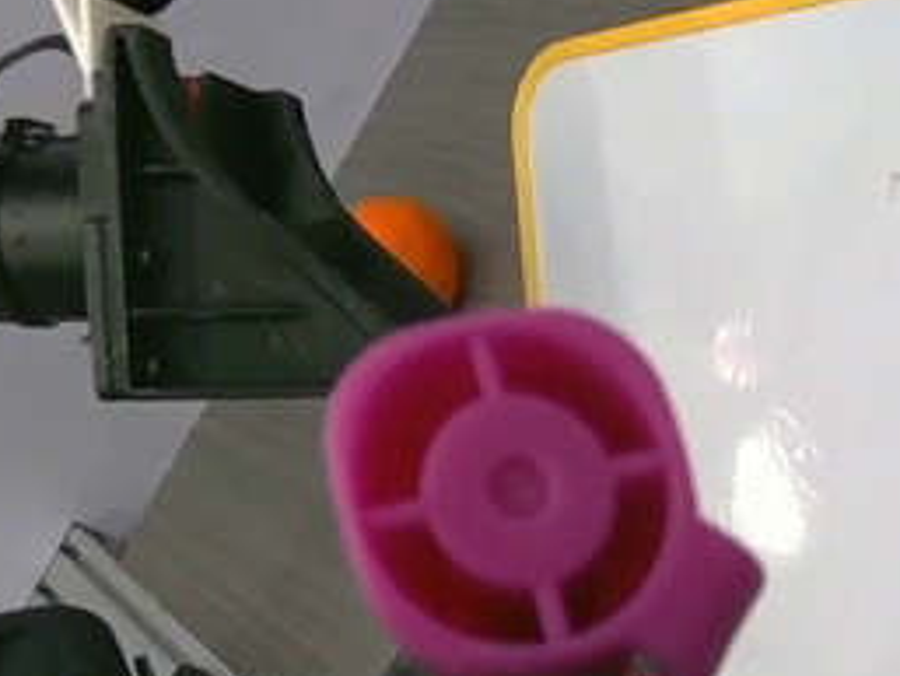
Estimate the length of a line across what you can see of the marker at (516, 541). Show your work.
True span ≈ 1.8 cm
Edge pixels: (377, 616), (683, 453)
Span in the image = √((683 - 377)² + (616 - 453)²) = 347 px
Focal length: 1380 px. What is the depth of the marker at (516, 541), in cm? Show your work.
Distance = focal length · true span / span in the image = 1380 · 1.8 / 347 = 7.2 cm
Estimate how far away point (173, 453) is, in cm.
91.3
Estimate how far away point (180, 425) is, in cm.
90.8
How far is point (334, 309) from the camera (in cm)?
37.8
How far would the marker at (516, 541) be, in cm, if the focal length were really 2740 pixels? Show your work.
Distance = focal length · true span / span in the image = 2740 · 1.8 / 347 = 14.2 cm
